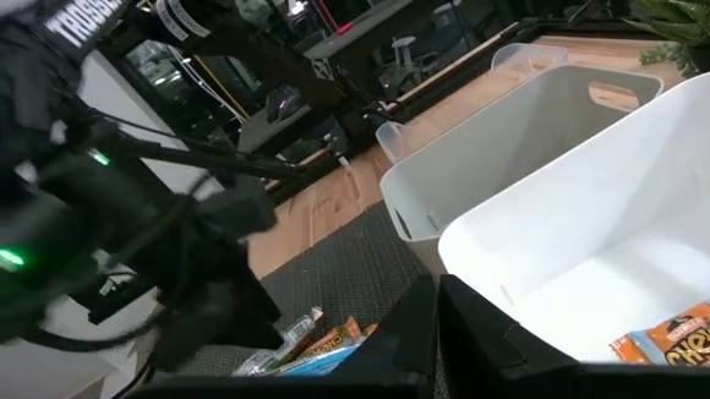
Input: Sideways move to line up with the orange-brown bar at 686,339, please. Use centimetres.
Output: My estimate is 13.4 centimetres right.
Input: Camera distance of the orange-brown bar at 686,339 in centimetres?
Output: The orange-brown bar at 686,339 sits about 19.5 centimetres away.
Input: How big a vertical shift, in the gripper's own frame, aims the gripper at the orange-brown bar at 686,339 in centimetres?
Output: Shift 6.7 centimetres down to line up.
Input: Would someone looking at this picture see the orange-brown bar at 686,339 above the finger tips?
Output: No.
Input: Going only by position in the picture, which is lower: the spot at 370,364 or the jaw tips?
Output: The spot at 370,364 is lower in the picture.
